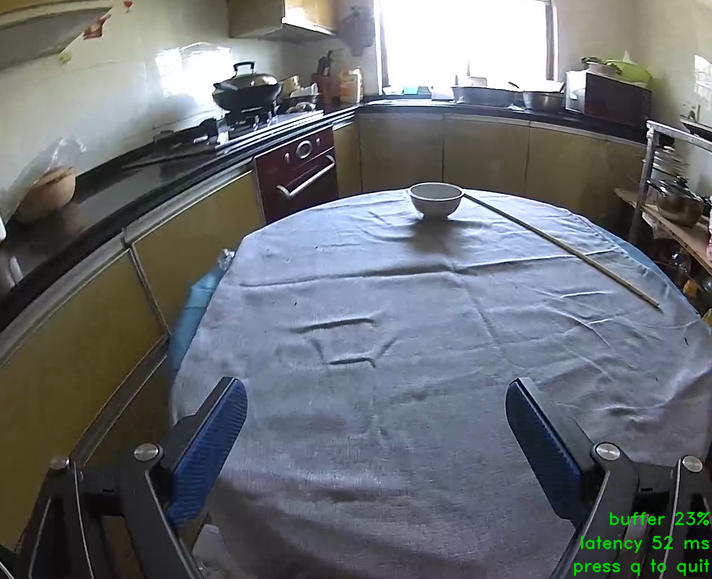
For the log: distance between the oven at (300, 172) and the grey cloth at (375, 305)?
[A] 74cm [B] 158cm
A
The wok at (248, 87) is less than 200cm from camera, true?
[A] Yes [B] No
A
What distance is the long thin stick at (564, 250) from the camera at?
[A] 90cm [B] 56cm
B
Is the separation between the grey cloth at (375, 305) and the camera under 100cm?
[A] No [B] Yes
B
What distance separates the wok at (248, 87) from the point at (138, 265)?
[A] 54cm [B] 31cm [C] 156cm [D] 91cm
D
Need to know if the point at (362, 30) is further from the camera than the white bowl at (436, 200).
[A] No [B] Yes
B
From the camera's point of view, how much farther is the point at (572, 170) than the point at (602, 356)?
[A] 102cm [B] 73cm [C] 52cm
A
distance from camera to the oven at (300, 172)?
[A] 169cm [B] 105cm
B
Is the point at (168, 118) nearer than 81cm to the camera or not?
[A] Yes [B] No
B
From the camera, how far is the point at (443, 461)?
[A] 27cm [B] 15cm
A
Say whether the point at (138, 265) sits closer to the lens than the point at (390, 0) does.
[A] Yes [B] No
A
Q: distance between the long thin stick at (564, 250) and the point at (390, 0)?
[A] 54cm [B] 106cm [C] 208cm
C
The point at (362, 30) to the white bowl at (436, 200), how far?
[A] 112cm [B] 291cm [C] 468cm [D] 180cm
D
